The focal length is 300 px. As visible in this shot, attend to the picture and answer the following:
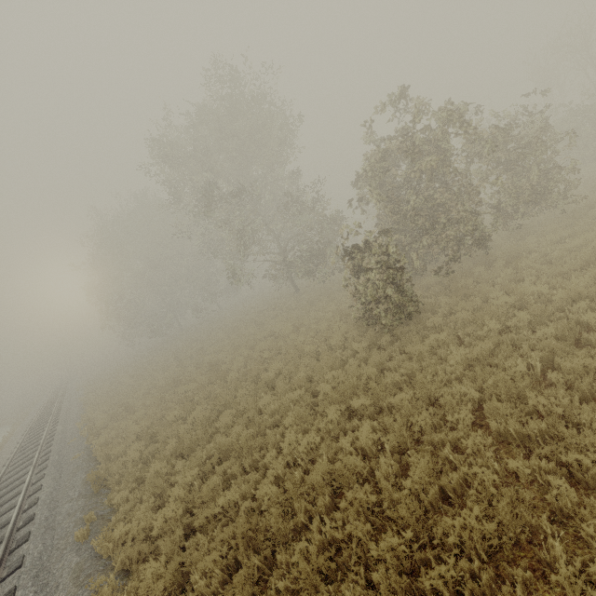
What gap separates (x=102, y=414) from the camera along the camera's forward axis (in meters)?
17.2

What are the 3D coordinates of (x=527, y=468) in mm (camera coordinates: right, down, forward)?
(3337, 2484, 4332)

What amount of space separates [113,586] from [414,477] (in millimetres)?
6132

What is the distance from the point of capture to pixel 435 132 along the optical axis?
35.7 feet

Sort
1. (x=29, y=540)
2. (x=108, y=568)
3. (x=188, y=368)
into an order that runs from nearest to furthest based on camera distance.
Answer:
(x=108, y=568) → (x=29, y=540) → (x=188, y=368)

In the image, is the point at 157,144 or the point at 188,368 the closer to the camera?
the point at 188,368

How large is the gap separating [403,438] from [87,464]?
41.5ft

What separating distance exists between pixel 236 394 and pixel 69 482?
21.4 feet

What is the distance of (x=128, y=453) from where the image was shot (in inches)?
454

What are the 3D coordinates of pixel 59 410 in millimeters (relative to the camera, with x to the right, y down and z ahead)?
(-20377, 9573, 25422)

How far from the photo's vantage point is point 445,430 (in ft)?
19.8

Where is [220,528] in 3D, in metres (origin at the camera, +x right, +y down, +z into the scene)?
(-1.59, 4.70, 6.08)

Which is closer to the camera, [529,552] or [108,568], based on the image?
[529,552]

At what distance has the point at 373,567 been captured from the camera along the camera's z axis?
415 centimetres

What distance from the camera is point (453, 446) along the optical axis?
5605mm

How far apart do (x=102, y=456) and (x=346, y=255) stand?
12302 mm

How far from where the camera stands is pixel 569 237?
11664mm

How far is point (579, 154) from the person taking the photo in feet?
71.8

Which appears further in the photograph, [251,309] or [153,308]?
[153,308]

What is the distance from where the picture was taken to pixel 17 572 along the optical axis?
23.0 ft

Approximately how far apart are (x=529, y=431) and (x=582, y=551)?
5.29 feet

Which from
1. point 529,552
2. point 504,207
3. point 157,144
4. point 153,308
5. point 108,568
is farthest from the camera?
point 153,308

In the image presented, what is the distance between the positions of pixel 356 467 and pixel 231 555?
2705mm
